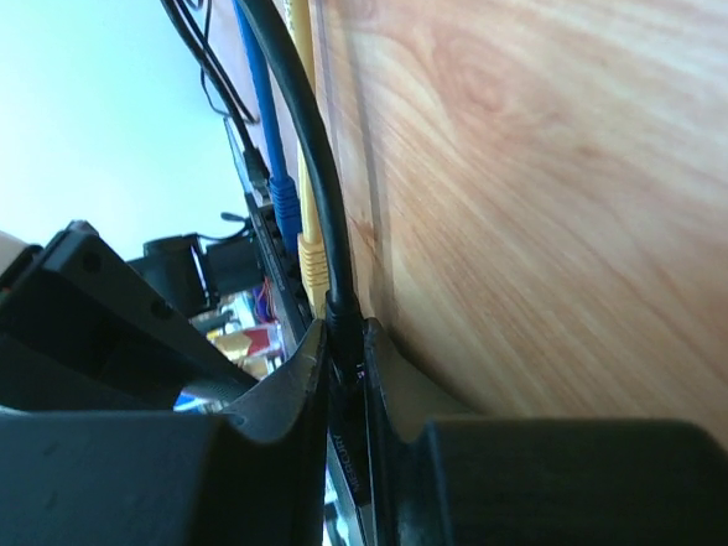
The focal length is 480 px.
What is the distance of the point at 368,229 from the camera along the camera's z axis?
135mm

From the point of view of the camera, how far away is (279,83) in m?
0.11

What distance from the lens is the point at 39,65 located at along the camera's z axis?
60.7cm

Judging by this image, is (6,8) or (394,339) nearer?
(394,339)

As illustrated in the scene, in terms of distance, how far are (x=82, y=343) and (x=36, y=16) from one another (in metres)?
0.60

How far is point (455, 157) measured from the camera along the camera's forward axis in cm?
7.4

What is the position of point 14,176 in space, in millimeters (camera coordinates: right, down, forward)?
(-512, -142, 679)

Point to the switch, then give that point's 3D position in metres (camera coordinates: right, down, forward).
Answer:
(351, 466), at (-0.004, 0.056, 0.138)

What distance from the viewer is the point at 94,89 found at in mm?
647

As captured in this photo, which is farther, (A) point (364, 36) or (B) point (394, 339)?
(B) point (394, 339)

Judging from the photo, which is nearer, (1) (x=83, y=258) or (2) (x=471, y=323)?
(2) (x=471, y=323)

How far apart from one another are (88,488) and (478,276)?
0.06 metres

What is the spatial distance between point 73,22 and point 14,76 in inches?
4.23

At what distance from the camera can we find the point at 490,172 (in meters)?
0.07

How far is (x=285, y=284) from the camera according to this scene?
19.7 centimetres

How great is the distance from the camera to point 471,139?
68 millimetres

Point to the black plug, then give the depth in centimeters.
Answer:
(341, 312), 13.2 centimeters

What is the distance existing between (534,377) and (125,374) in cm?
18.3

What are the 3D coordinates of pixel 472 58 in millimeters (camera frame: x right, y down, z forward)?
(14, -28, 61)
